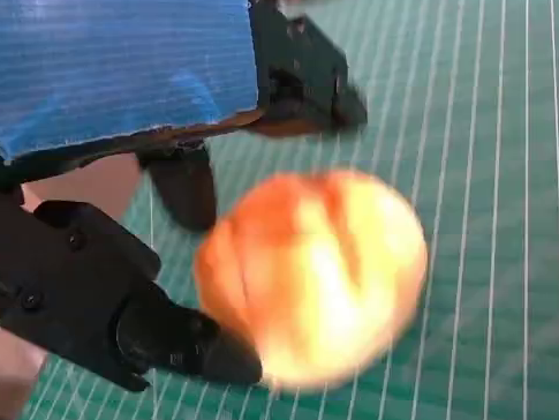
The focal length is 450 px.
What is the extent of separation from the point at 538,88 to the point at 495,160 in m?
0.040

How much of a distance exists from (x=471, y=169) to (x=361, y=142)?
52mm

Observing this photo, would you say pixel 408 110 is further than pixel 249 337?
Yes

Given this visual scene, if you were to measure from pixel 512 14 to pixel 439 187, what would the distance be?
10.4 centimetres

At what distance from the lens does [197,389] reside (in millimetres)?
178

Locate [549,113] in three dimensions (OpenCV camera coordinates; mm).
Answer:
(105, -38, 182)

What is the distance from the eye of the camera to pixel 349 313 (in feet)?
0.434

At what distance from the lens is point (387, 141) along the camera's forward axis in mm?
209

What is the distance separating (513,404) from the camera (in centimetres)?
13.3

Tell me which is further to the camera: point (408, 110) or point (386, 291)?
point (408, 110)

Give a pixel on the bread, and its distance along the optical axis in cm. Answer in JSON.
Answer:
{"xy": [310, 277], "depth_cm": 13.0}

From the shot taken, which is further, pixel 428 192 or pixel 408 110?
pixel 408 110

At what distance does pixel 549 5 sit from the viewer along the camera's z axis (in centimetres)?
21.4

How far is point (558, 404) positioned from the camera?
129 millimetres

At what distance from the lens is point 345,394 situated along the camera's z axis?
0.154m

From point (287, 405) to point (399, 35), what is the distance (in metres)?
0.196

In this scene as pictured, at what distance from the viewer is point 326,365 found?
133 mm

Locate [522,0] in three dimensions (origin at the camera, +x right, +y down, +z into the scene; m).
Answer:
(0.118, -0.101, 0.223)
